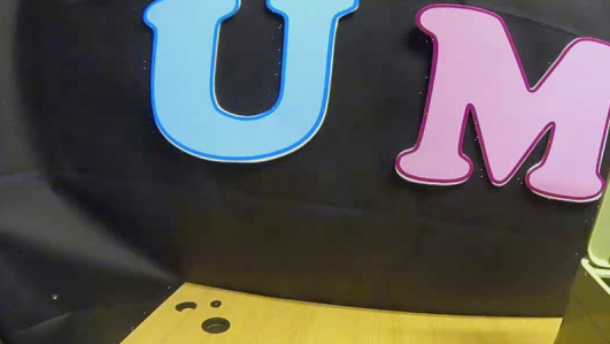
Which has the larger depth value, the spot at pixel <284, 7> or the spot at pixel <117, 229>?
The spot at pixel <117, 229>.

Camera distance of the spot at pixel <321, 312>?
Approx. 650 millimetres.

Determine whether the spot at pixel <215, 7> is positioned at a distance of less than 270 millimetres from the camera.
No.

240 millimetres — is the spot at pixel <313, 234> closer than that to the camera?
No.

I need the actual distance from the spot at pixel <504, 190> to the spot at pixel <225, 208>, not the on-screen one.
Approx. 446 millimetres.

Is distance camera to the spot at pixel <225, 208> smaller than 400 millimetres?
No.

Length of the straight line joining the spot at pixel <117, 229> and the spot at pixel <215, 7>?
Approx. 470 millimetres.

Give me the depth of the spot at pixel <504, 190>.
Approx. 501 millimetres.

